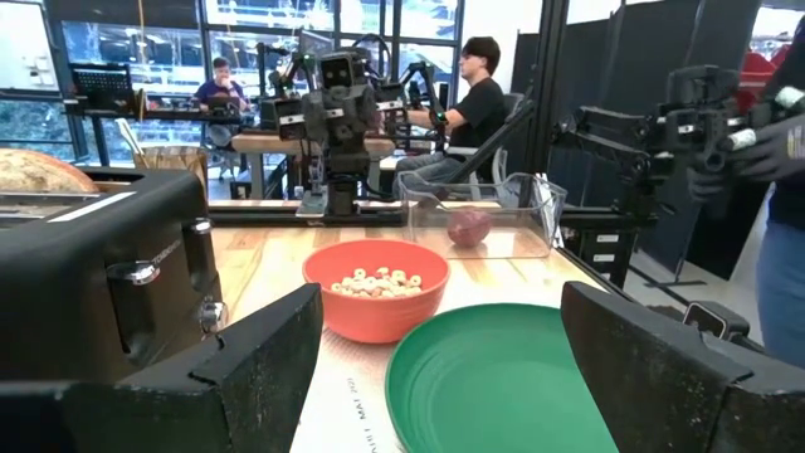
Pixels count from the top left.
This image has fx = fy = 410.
Q1. Relative to my fingertips, how far to the side is the bowl located at <370, 320> (centimeters)?
A1. Left by 4.3 cm.

Q2. Robot self-check: advance 60 cm in gripper direction; still short of the bowl located at <370, 320>? Answer yes or no.
A2. No.

Q3. Operator here: in the gripper camera, should I jog up or down to aim at the bowl located at <370, 320>?
A3. Down.

